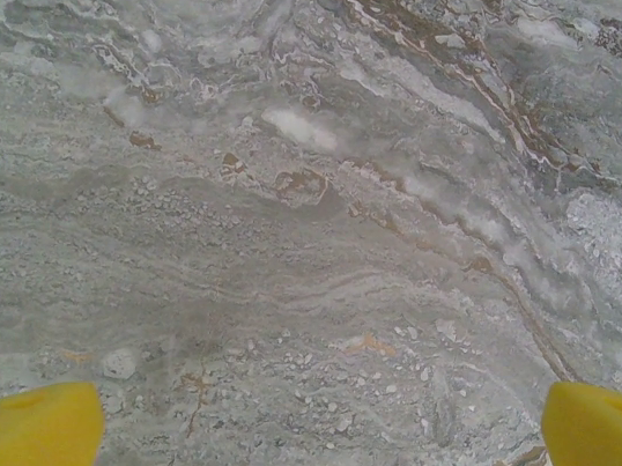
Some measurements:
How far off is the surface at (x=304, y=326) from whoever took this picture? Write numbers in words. one hundred seventy-two millimetres
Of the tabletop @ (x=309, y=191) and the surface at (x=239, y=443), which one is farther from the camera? the tabletop @ (x=309, y=191)
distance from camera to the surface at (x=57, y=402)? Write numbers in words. eighty millimetres
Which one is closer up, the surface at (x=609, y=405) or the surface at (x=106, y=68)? the surface at (x=609, y=405)
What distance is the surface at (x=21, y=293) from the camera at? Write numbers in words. one hundred fifty millimetres
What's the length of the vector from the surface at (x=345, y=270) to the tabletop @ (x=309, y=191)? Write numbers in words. thirty-five millimetres
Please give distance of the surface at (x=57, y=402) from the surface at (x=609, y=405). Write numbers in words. ninety-seven millimetres
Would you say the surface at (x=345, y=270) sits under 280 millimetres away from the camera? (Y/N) Y
